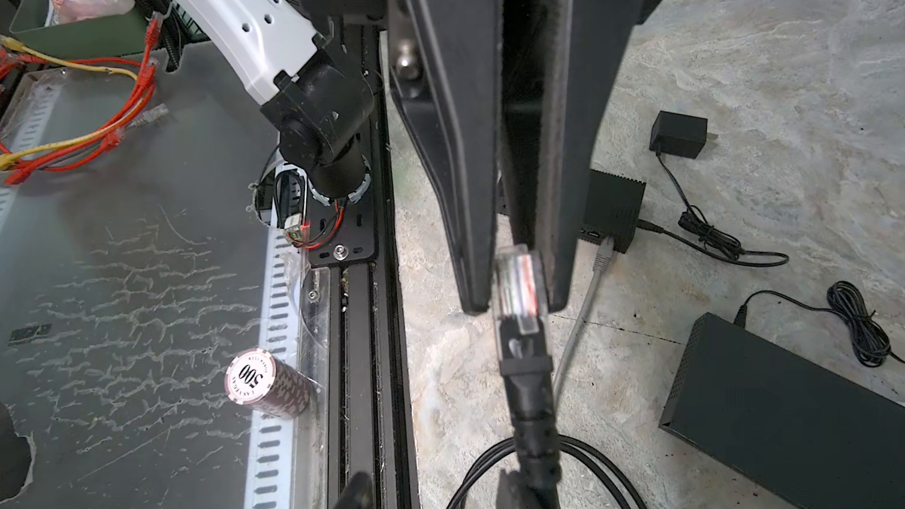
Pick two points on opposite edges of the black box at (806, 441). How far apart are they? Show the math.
Real size ≈ 10.4 cm
Opposite edges: (780, 496), (839, 376)
Size in the image = √((839 - 780)² + (496 - 376)²) = 134 px
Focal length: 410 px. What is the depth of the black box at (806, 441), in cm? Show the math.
Distance from the camera = focal length · real size / size in the image = 410 · 10.4 / 134 = 31.8 cm
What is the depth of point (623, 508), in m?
0.311
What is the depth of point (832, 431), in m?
0.301
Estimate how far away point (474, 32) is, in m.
0.074
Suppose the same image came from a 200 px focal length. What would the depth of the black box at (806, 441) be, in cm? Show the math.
Distance from the camera = focal length · real size / size in the image = 200 · 10.4 / 134 = 15.5 cm
